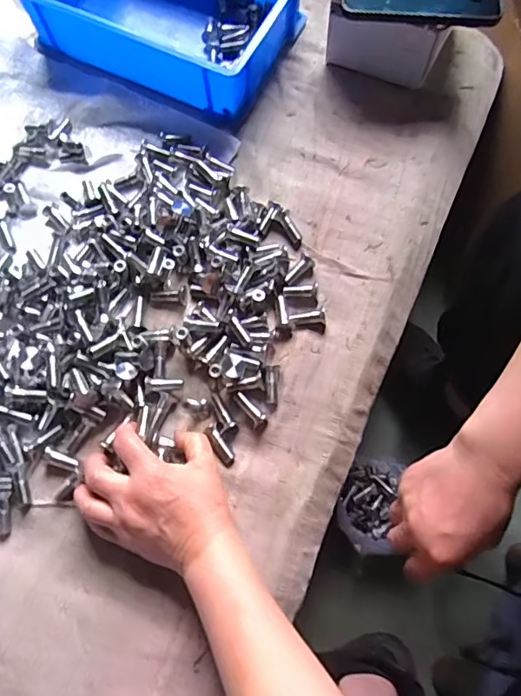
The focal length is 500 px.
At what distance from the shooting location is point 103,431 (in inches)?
18.09

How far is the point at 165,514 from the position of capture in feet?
1.293

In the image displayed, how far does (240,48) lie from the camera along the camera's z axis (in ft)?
1.982

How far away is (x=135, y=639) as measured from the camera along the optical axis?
16.52 inches

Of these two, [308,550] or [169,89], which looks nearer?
[308,550]

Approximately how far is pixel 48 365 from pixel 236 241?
21.4 centimetres

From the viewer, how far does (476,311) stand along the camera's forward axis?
45.9 centimetres

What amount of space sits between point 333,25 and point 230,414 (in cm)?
44.5

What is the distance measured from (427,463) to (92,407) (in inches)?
11.45

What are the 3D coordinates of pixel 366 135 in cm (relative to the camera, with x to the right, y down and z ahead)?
(12.2, -24.5, 56.4)

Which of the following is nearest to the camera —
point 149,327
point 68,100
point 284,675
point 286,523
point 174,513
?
point 284,675

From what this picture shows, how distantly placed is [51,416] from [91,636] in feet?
0.593

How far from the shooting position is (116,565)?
43.6 centimetres

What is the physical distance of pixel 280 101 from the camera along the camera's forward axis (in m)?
0.585

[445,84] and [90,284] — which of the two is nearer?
[90,284]

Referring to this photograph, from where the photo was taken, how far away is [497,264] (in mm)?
428

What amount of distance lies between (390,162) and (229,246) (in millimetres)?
205

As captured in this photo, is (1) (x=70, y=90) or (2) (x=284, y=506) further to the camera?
(1) (x=70, y=90)

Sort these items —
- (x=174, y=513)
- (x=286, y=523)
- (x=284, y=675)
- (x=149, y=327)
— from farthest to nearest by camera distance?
(x=149, y=327) > (x=286, y=523) > (x=174, y=513) > (x=284, y=675)

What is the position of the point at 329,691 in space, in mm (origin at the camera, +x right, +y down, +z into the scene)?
(42, 206, 322)

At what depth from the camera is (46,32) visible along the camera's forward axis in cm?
58.3

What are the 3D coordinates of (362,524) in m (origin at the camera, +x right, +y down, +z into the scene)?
(0.127, 0.218, 0.650)

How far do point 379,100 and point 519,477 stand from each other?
0.446 metres
